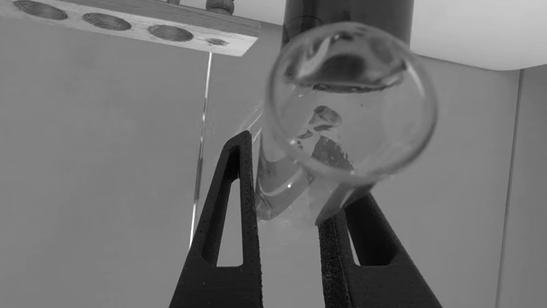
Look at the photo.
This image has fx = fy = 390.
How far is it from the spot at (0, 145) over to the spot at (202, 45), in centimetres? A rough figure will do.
26

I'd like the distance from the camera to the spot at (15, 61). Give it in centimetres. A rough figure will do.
35

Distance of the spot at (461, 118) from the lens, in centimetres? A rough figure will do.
52

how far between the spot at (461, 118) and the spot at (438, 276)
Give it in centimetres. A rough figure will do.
21

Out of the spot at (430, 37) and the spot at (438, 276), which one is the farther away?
spot at (438, 276)

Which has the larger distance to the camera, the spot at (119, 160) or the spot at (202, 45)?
spot at (119, 160)

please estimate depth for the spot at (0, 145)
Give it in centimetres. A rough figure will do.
35

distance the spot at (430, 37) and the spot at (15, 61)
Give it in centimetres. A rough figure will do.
41

